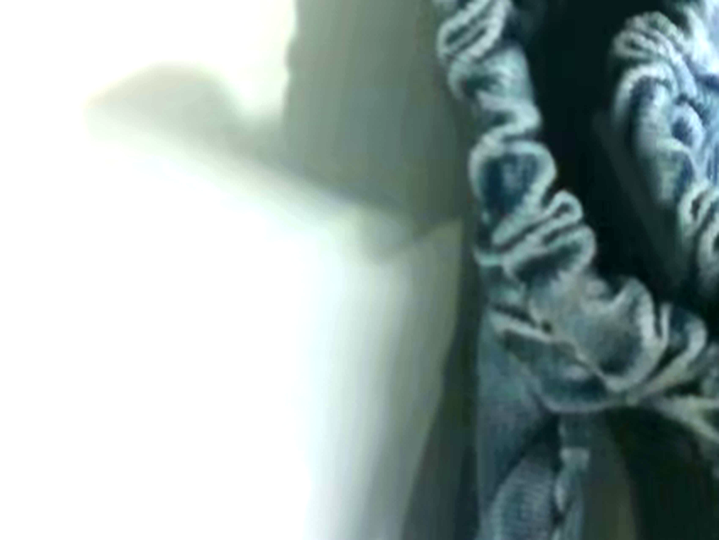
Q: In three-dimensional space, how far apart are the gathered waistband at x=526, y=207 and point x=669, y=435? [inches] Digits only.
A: 1.2
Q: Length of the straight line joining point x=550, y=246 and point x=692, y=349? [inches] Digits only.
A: 0.8
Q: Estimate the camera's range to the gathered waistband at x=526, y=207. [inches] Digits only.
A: 5.0
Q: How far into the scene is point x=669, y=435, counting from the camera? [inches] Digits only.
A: 4.6
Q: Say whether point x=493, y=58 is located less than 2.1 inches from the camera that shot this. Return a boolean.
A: false
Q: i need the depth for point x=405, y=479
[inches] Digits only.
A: 6.4
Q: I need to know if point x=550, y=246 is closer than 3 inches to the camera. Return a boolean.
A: false
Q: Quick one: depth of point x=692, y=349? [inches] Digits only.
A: 4.8
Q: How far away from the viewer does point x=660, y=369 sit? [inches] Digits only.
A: 4.8
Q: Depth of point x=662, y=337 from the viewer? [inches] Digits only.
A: 4.8
